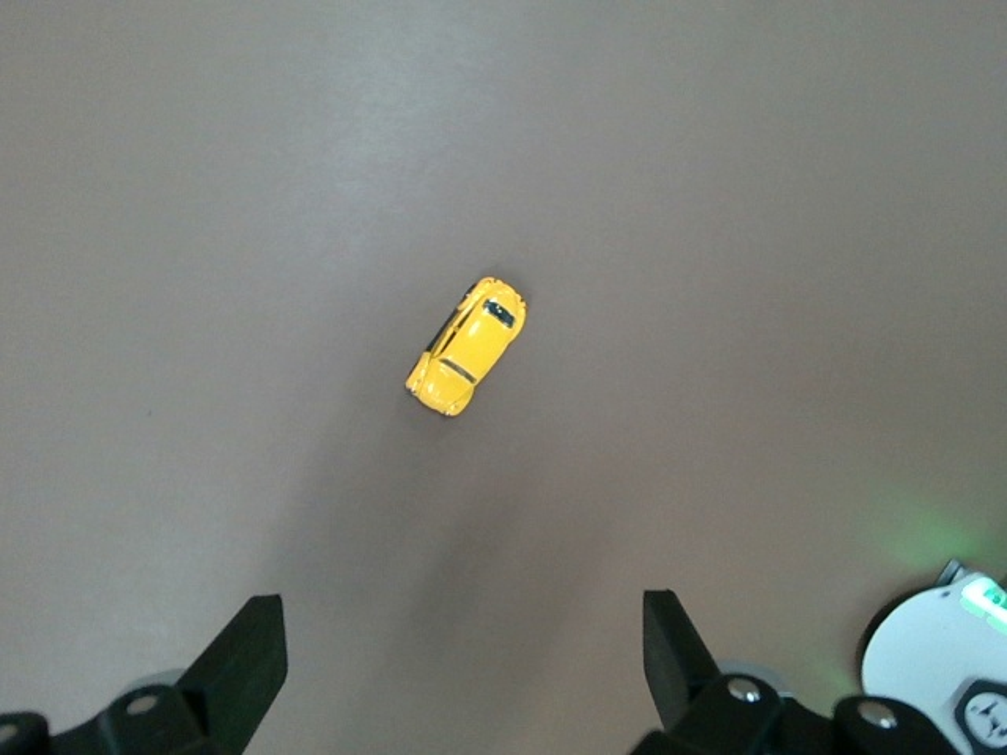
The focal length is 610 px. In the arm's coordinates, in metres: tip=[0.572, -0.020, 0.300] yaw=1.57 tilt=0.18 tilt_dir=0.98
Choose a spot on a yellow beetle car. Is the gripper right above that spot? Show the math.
Yellow beetle car: at (483, 323)
Spot straight below the gripper: (429, 377)
Offset right in the picture ≈ 0.040 m
Offset up in the picture ≈ 0.040 m
Picture right, in the arm's axes = (cos(yaw), sin(yaw)) = (cos(1.57), sin(1.57)) = (0.001, 1.000)
Picture up, in the arm's axes = (-sin(yaw), cos(yaw)) = (-1.000, 0.001)
Move = offset right × picture right + offset up × picture up = 0.040 × (0.001, 1.000) + 0.040 × (-1.000, 0.001) = (-0.040, 0.040) m
New position = tip + move = (0.572, -0.020) + (-0.040, 0.040) = (0.532, 0.020) m
Distance to move = √((-0.040)² + 0.040²) = 0.057 m
Lined up (within 0.02 m)? 0.057 ≥ 0.02, so no
